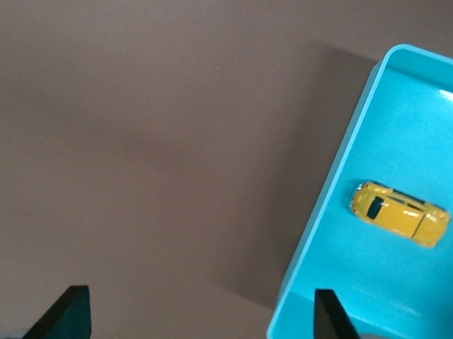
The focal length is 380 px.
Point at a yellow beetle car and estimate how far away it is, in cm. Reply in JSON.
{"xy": [409, 216], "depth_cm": 41.3}
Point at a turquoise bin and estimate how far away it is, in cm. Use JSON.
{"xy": [443, 129], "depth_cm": 41.7}
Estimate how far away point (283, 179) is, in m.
0.459
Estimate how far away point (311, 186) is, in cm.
45.5
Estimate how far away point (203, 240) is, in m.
0.494
